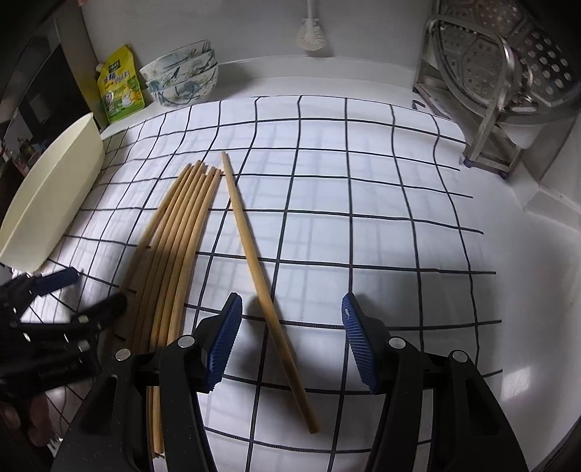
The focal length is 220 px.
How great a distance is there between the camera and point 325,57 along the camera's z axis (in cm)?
27.4

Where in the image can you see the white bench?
(537,291)

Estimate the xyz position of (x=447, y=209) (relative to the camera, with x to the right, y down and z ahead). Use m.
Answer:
(0.131, -0.033, 0.154)

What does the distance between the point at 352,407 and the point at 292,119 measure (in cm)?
24.7

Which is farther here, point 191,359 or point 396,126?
point 396,126

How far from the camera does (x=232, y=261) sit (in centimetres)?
14.7

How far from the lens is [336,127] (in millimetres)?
198

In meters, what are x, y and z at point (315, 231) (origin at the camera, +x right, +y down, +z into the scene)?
(0.016, -0.011, 0.153)

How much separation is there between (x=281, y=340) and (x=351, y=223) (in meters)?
0.09

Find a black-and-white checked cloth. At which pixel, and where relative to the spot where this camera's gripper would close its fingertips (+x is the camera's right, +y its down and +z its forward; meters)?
(363, 218), offset (0.051, -0.058, 0.026)

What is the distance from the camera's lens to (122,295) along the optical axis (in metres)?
0.13

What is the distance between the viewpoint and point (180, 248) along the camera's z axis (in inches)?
5.95

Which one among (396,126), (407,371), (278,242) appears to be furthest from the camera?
(396,126)

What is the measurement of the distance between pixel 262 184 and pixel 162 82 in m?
0.24

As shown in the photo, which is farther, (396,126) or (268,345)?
(396,126)

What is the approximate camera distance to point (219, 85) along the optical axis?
31.9cm

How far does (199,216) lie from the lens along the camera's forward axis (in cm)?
16.3

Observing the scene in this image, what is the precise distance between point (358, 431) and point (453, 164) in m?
0.25

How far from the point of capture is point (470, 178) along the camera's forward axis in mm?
172
